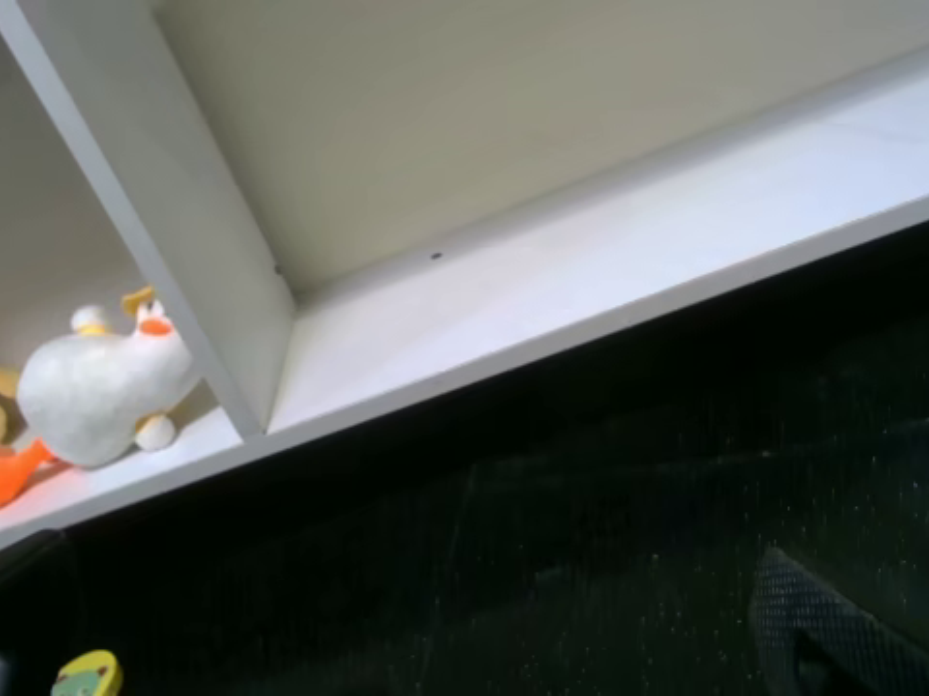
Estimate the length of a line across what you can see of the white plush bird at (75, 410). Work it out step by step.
Real size ≈ 7.5 cm
Endpoints: (50, 340), (96, 465)
Size in pixels = √((96 - 50)² + (465 - 340)²) = 133 px
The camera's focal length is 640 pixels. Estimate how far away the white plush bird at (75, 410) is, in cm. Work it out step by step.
Depth = focal length · real size / size in pixels = 640 · 7.5 / 133 = 36.1 cm
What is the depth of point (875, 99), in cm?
40.6
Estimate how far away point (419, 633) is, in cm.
29.7
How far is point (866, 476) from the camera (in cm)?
27.3
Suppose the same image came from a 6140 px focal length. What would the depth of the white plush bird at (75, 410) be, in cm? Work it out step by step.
Depth = focal length · real size / size in pixels = 6140 · 7.5 / 133 = 346.2 cm
